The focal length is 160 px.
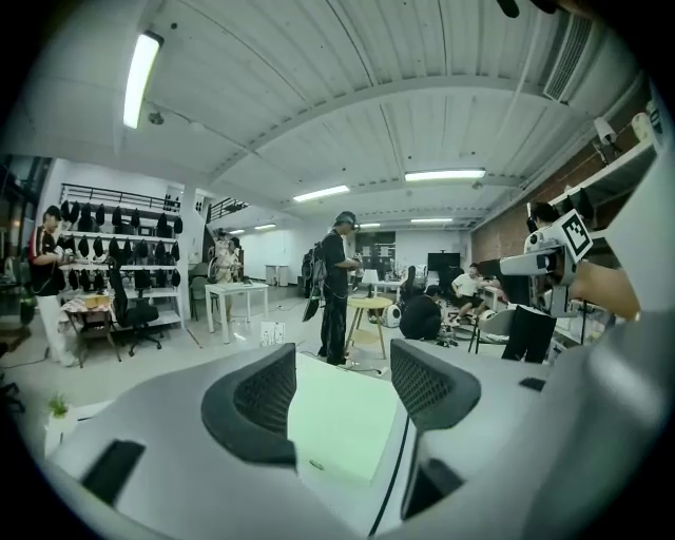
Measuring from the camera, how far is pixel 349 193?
344.2 centimetres

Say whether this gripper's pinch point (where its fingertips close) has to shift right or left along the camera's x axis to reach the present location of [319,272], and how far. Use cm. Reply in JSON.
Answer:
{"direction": "left", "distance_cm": 21.9}

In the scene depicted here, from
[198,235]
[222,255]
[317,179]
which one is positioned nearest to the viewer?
[222,255]

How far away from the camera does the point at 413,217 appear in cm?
436.6

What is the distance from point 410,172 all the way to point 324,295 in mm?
2180

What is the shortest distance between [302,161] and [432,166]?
231.1 centimetres

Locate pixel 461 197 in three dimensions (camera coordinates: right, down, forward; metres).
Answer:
(3.059, -1.698, 3.252)

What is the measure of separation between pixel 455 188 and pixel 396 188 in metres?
1.40

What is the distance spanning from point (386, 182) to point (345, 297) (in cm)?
271.0

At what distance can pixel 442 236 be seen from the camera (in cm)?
435.6

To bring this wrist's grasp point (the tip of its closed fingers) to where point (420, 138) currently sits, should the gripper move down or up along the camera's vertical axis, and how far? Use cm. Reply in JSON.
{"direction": "up", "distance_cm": 182.2}

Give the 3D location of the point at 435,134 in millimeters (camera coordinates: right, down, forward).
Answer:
(1285, -1766, 1589)

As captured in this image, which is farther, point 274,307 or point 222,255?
point 274,307

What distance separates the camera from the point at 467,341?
6.349 ft

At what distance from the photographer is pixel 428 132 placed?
1579 millimetres

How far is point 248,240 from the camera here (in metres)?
5.12

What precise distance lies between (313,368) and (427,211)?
5071 mm

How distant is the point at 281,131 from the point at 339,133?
0.77 m

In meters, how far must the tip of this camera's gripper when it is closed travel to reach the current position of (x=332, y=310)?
1.57

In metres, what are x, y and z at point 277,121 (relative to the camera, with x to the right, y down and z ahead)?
(-0.784, -1.822, 1.532)

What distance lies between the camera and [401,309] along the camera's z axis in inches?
117.60

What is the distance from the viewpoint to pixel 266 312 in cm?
245.2

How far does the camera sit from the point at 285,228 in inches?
196.68

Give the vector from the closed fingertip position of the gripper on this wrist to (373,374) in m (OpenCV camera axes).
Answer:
(0.348, 1.094, 1.336)

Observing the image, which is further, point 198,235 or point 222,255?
point 198,235

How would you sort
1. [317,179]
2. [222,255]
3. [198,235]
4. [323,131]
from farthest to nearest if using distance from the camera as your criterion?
1. [198,235]
2. [317,179]
3. [222,255]
4. [323,131]

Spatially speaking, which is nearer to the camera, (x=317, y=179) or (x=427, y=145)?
(x=427, y=145)
